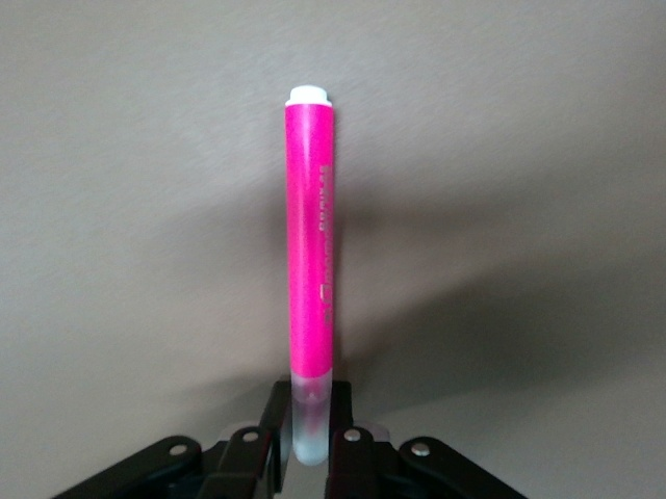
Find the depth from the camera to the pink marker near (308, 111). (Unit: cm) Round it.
12cm
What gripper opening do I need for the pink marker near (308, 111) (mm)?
14mm
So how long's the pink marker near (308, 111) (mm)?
128mm
